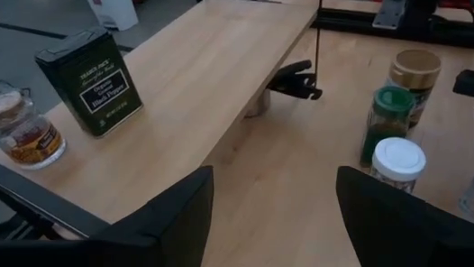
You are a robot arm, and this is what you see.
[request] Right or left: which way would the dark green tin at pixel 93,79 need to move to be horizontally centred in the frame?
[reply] right
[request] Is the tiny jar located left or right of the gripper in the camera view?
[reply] left
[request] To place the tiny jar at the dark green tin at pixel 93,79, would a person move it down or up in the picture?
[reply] up
